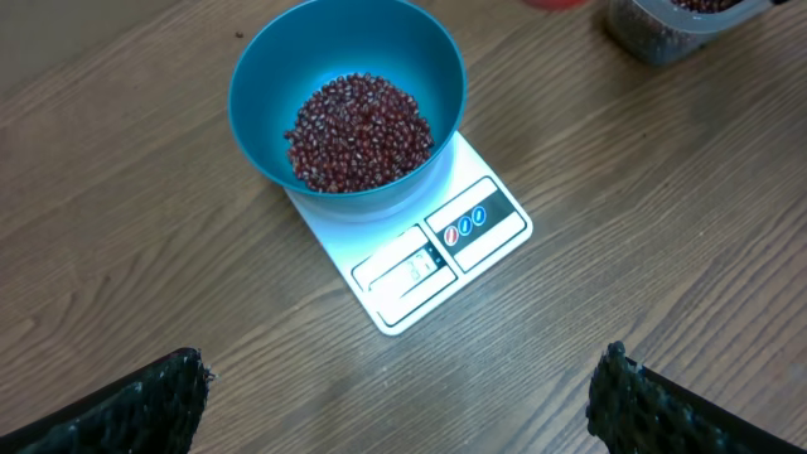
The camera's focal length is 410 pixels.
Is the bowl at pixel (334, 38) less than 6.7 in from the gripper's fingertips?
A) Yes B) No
B
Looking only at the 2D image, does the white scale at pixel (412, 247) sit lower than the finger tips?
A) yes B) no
B
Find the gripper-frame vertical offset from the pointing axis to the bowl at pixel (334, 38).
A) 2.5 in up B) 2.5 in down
A
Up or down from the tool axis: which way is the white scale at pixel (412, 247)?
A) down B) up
A
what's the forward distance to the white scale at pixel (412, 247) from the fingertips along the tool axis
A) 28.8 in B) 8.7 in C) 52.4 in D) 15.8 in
B
